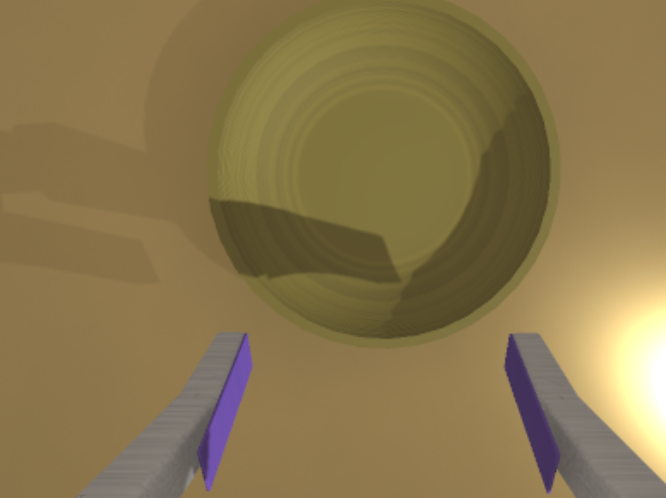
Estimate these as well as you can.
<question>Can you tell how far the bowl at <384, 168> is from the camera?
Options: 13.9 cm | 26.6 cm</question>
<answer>13.9 cm</answer>
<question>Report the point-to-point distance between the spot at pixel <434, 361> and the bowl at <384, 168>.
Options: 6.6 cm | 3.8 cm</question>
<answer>6.6 cm</answer>
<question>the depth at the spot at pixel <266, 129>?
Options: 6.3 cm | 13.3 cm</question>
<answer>13.3 cm</answer>
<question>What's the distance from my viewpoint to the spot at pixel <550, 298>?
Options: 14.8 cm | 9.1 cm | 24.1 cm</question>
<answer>14.8 cm</answer>
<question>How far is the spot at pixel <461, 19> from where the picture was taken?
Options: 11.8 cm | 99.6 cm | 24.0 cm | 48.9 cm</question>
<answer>11.8 cm</answer>
